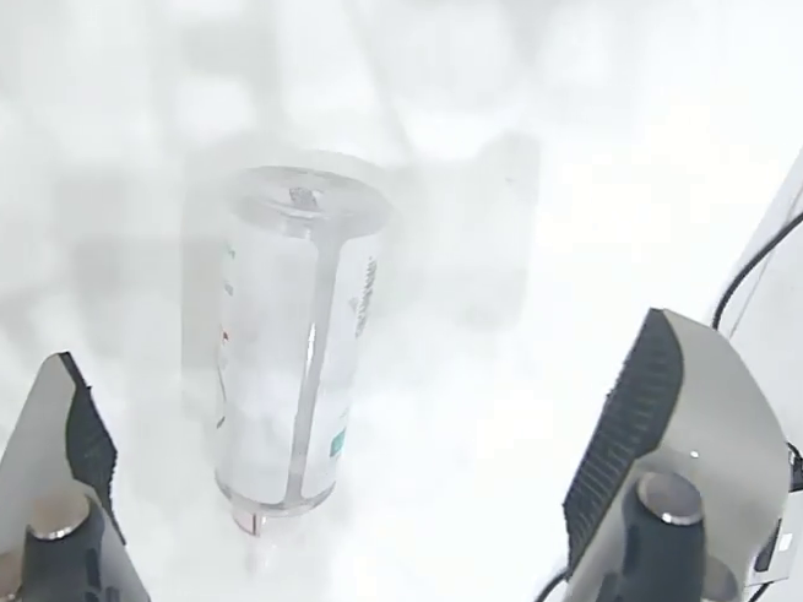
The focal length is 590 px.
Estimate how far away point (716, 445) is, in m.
0.083
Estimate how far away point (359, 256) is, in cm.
15.0
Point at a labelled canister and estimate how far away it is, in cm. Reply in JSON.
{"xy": [300, 254], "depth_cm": 14.5}
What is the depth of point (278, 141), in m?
0.159
